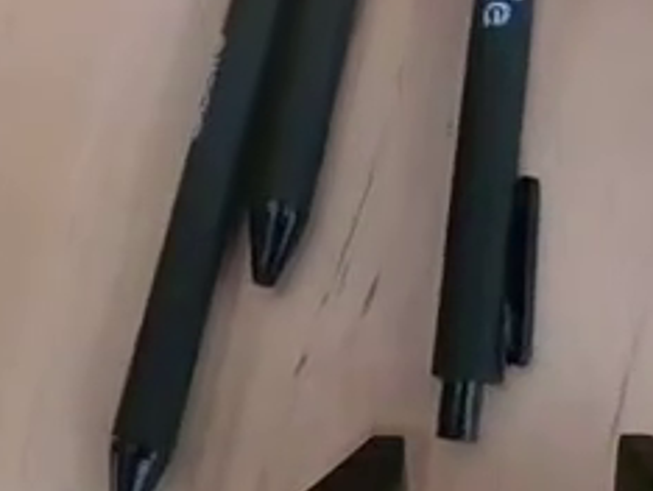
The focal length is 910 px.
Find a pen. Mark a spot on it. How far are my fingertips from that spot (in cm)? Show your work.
Where the fingertips would meet: pixel (521, 468), depth ~ 10.9 cm
Pen: pixel (313, 37), depth ~ 15.0 cm
Ahead = object depth - fingertip depth = 15.0 - 10.9 = 4.1 cm
Right of the fingertips ~ -3.0 cm
Down from the fingertips ~ -6.4 cm
Total distance = sqrt(ahead**2 + right**2 + down**2) = sqrt(4.1**2 + (-3.0)**2 + (-6.4)**2) = 8.2 cm
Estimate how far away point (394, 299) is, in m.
0.149
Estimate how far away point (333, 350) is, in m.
0.149
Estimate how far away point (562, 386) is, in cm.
14.2
